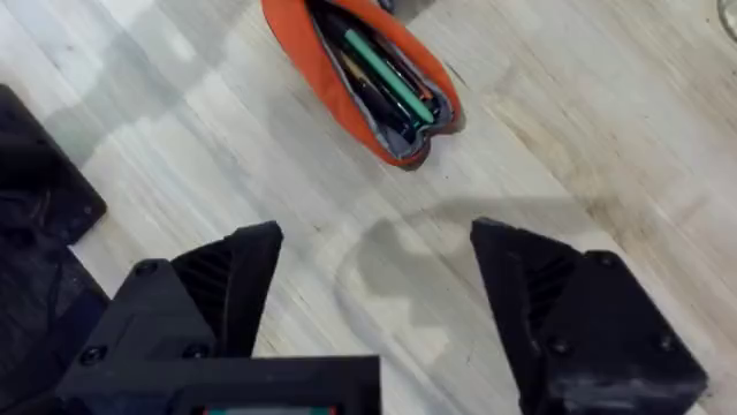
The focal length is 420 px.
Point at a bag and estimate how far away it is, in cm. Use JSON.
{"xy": [303, 21], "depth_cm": 35.5}
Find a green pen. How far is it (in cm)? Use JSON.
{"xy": [339, 28], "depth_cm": 38.6}
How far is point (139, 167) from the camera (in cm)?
47.2
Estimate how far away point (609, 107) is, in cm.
39.6
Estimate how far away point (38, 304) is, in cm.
52.9
